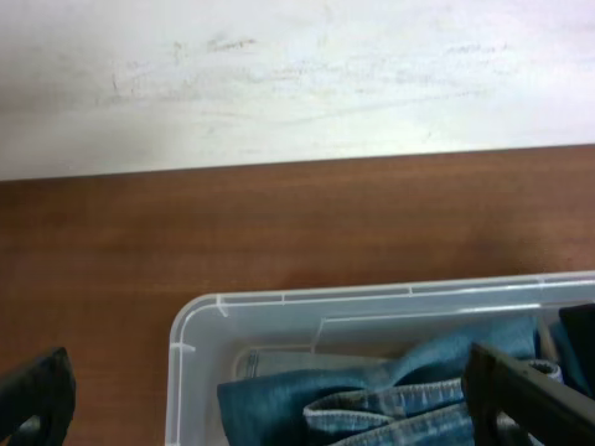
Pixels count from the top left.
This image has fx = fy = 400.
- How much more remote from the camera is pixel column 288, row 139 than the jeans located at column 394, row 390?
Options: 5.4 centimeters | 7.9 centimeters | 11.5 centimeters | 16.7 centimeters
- 16.7 centimeters
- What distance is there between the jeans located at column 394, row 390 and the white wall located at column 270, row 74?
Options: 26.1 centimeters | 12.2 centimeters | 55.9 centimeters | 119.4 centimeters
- 26.1 centimeters
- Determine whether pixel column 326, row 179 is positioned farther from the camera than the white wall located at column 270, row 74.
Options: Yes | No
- Yes
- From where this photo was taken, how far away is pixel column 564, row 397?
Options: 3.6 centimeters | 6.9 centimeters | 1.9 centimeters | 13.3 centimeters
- 6.9 centimeters
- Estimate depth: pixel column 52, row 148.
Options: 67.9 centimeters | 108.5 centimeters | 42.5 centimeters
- 42.5 centimeters
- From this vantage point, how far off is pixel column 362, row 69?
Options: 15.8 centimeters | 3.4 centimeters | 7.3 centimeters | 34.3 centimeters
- 34.3 centimeters
